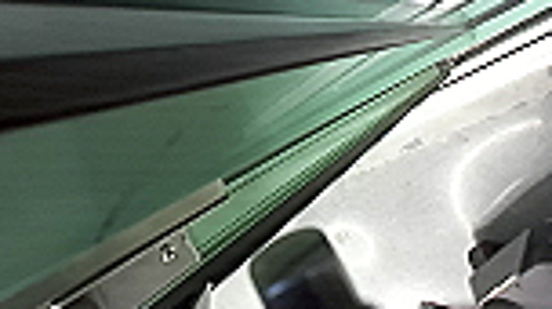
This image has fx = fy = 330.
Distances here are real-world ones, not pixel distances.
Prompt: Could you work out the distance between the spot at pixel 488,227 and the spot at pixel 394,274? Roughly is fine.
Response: about 0.38 metres

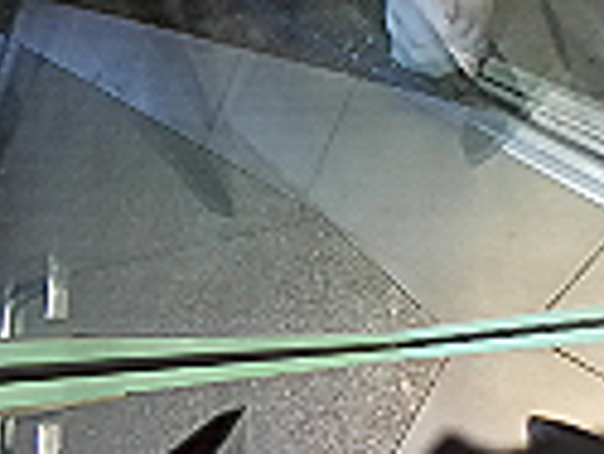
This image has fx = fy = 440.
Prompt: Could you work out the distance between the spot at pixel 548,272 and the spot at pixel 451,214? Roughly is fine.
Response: about 0.25 metres

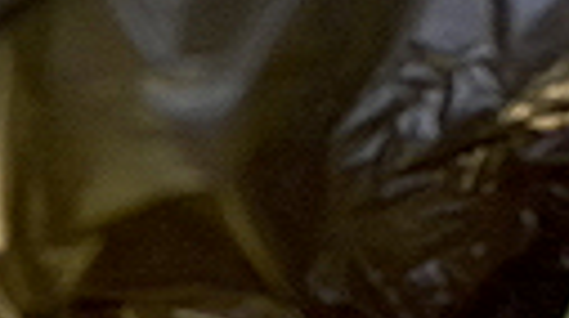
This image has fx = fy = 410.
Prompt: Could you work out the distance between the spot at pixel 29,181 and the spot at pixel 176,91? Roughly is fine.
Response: about 0.05 metres

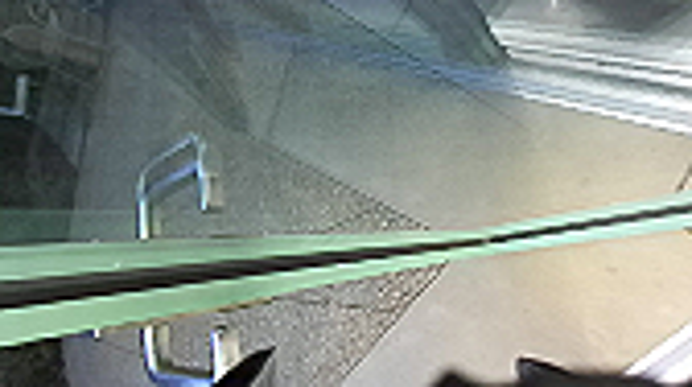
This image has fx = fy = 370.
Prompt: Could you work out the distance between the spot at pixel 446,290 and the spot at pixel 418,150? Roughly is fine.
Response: about 0.54 metres

